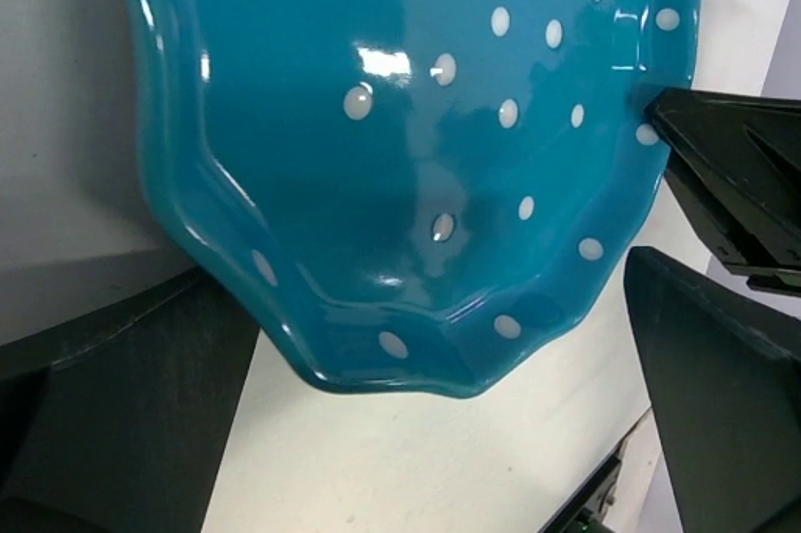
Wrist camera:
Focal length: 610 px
* **camera-to-teal plate near (413, 14) distance (m):** 0.15
